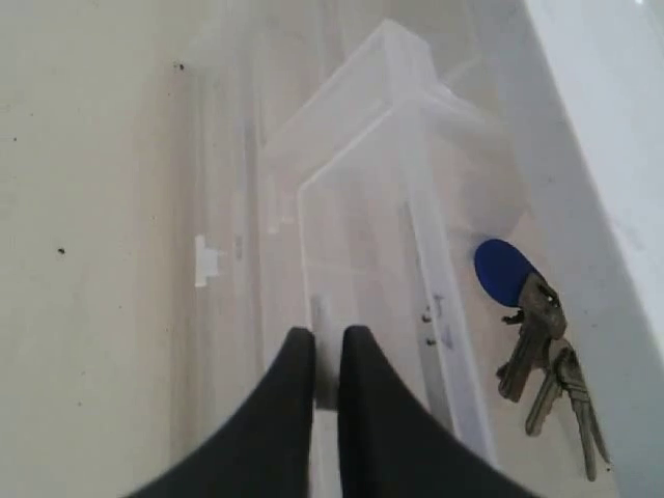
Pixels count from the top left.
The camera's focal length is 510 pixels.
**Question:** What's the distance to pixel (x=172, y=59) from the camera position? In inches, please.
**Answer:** 13.3

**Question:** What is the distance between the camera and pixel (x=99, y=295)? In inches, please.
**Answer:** 9.6

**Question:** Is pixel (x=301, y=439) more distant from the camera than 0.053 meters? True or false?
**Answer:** true

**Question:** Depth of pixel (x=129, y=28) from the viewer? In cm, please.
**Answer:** 32.2

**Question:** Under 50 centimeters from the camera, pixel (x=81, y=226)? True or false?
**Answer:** true

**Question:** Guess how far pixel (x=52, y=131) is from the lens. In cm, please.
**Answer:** 25.9

